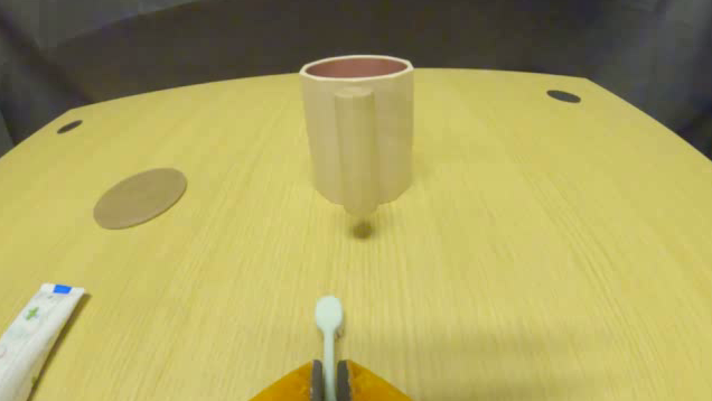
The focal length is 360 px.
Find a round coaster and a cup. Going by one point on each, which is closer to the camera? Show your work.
Round coaster: pixel (148, 192), depth ≈ 30.0 cm
Cup: pixel (357, 89), depth ≈ 19.7 cm
Depths: 19.7 < 30.0
Closer to the camera: cup
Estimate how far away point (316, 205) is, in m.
0.27
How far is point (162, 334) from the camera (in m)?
0.17
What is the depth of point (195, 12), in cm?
49.8
